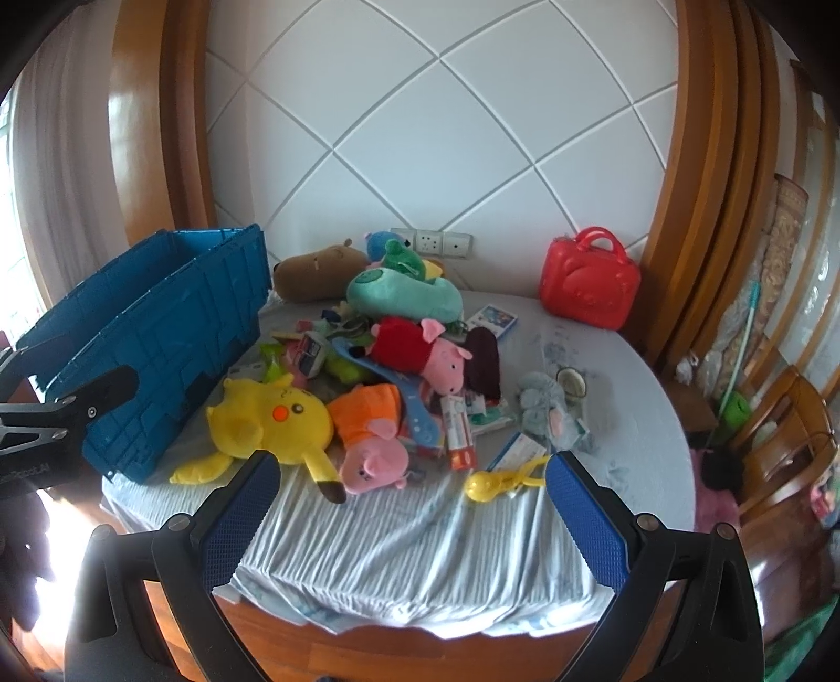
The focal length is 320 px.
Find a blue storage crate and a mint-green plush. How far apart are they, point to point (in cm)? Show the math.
Blue storage crate: pixel (173, 309), depth ≈ 43.3 cm
Mint-green plush: pixel (377, 292), depth ≈ 59.8 cm
Difference in the image plane ≈ 34.1 cm
Depth difference = 59.8 - 43.3 = 16.5 cm
Distance = sqrt(difference in the image plane^2 + depth difference^2) = sqrt(34.1^2 + 16.5^2) = 37.9 cm
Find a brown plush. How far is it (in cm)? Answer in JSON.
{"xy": [319, 275], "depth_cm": 84.9}
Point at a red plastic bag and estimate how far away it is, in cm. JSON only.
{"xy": [587, 283], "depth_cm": 81.2}
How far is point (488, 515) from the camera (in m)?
0.473
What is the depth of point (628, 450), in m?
0.563
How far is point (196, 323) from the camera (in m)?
0.494
